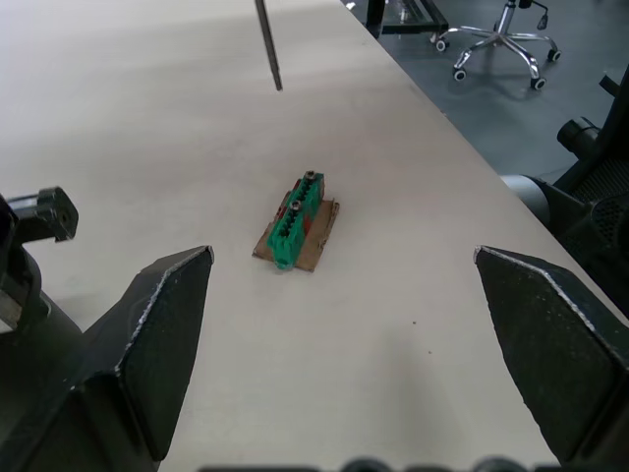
the small green ridged block physical width - 14 millimetres
the small green ridged block distance from lens - 157 millimetres
